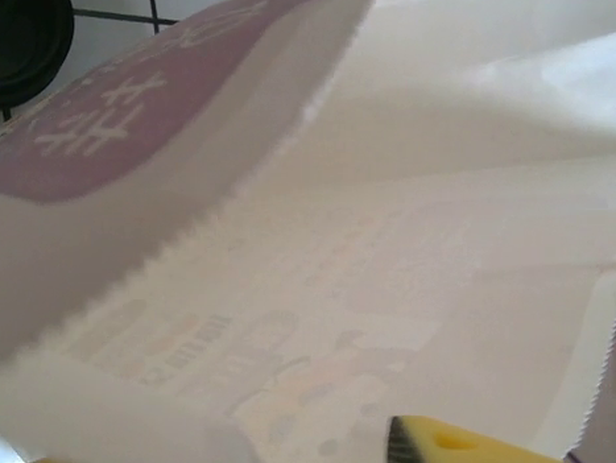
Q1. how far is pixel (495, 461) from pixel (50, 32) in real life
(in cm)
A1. 28.0

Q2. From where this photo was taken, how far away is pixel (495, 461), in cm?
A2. 7.3

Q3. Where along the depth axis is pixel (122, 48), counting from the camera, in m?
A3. 0.325

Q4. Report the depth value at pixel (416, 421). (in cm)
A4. 8.4

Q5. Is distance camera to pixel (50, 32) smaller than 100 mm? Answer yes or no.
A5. no

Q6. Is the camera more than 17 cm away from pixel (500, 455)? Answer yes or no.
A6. no

